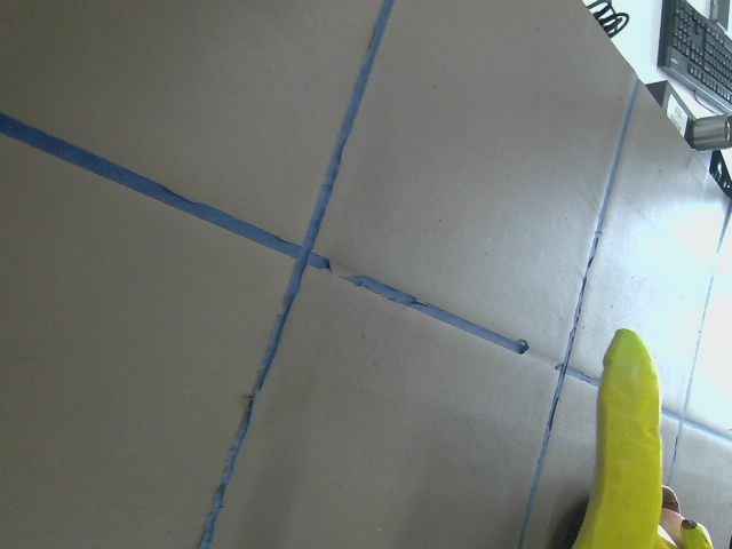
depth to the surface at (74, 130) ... 29.9 cm
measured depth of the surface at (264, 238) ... 37.7 cm
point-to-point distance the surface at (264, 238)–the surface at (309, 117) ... 9.7 cm
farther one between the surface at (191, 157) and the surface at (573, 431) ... The surface at (573, 431)
